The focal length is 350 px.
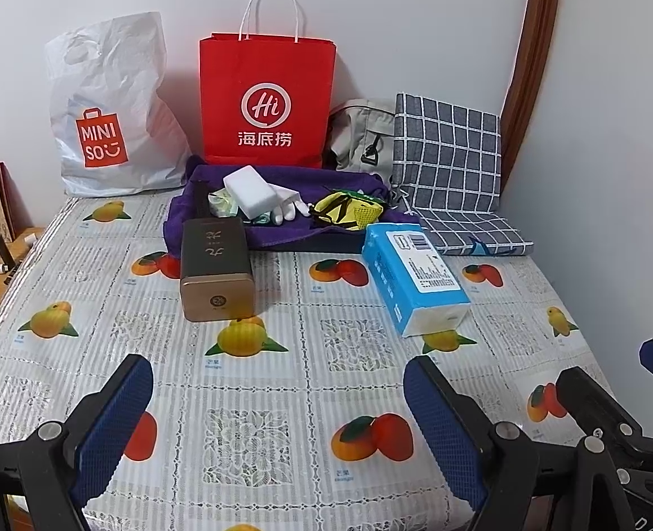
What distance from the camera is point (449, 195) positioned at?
25.54 inches

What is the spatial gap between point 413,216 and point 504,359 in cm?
26.7

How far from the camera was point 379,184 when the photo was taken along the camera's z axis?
599 mm

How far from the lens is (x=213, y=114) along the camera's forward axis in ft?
1.797

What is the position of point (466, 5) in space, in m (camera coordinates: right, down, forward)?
(0.339, -0.572, 0.571)

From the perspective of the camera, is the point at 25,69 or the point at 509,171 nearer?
the point at 25,69

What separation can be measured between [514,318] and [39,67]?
3.335 ft

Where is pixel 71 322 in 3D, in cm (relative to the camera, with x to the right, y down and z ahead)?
(-30.5, 7.1, 33.2)

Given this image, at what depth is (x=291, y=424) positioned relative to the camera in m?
0.308

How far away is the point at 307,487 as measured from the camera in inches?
10.30

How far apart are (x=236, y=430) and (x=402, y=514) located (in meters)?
0.177

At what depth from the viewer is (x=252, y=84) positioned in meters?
0.522

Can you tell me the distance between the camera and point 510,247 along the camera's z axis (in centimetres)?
58.0

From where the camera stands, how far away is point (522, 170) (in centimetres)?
77.1

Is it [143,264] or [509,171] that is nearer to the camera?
[143,264]

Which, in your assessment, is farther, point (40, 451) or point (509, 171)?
point (509, 171)

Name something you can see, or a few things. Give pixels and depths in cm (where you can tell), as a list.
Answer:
- white plastic bag (110, 110): 41.3 cm
- red paper bag (266, 99): 54.5 cm
- purple cloth (181, 215)
- gold-ended dark box (217, 268): 36.1 cm
- grey checked cushion (451, 172): 63.4 cm
- fruit-print tablecloth (251, 415): 30.6 cm

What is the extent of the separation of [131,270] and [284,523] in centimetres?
36.4
